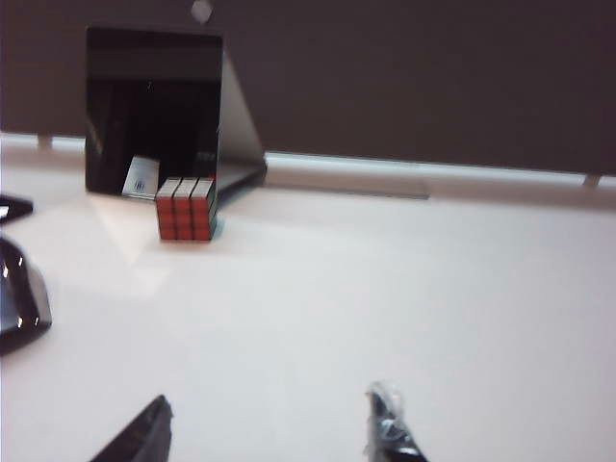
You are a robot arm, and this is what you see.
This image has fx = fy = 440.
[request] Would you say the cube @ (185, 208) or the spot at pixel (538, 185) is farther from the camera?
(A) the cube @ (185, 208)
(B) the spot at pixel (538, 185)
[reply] B
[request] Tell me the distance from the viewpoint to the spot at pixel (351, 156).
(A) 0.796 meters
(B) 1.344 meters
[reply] A
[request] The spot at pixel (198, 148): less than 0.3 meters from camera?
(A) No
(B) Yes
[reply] A
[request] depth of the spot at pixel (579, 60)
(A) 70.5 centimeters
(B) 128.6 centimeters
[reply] A
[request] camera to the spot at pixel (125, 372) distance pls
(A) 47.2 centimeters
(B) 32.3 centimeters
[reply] B
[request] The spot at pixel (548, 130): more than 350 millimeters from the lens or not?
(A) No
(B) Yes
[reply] B
